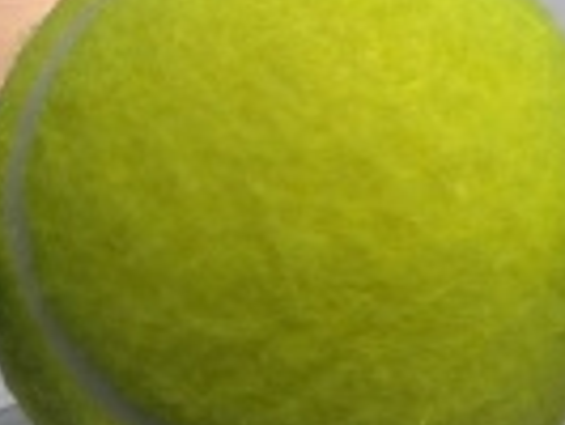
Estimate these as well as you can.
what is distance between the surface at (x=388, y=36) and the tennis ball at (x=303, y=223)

~0.8 inches

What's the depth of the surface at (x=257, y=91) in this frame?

~3.3 inches

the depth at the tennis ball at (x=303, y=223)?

~3.2 inches

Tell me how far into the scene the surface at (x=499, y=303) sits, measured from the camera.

~3.3 inches

